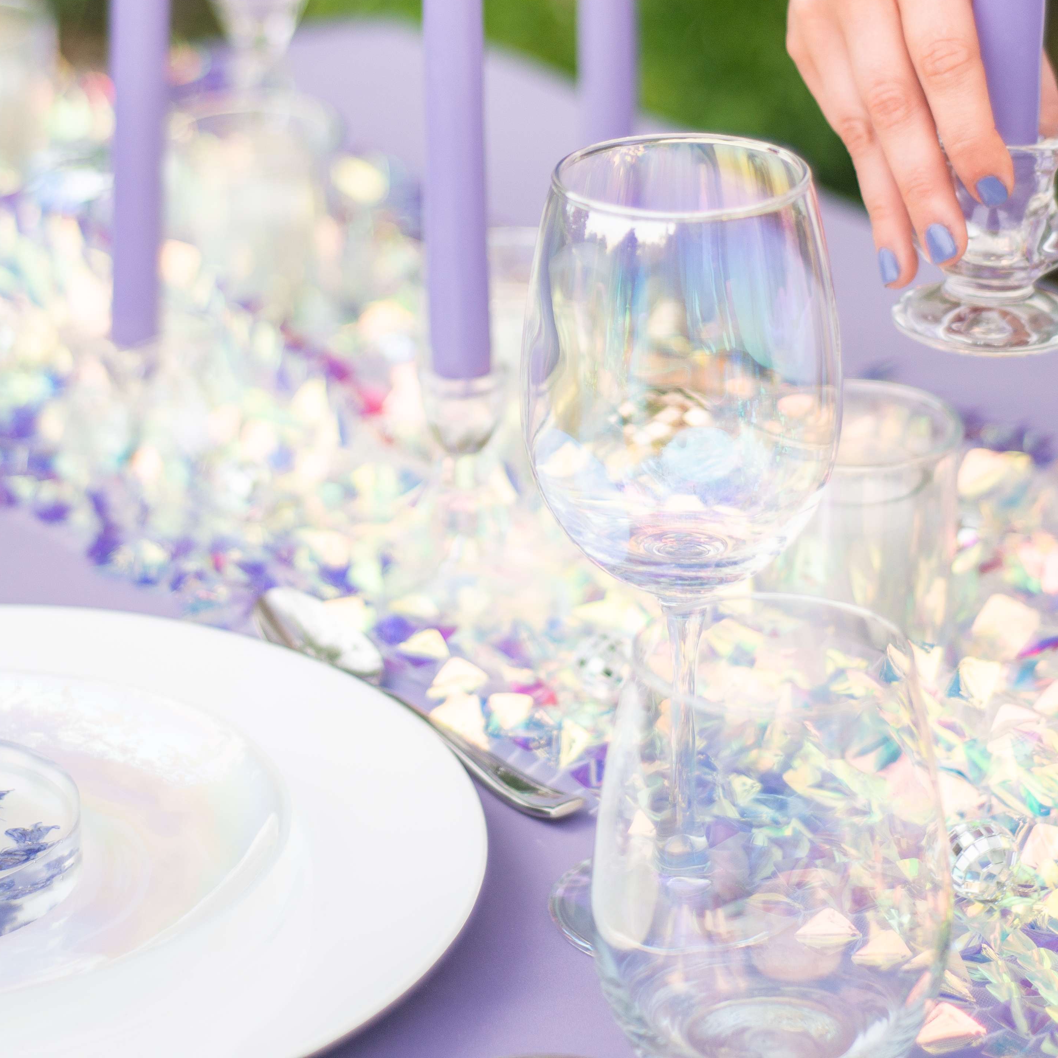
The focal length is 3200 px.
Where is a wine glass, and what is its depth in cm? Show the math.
Location: (682, 369)
Edges: (578, 934), (692, 135)
Span in pixels = √((692 - 578)² + (934 - 135)²) = 807 px
Physical span ≈ 19.5 cm
Distance = focal length · physical span / span in pixels = 3200 · 19.5 / 807 = 77.3 cm
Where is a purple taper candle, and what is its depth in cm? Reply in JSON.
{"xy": [453, 34], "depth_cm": 93.9}
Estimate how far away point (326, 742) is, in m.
0.85
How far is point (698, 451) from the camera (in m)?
0.78
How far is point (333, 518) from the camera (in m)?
1.01
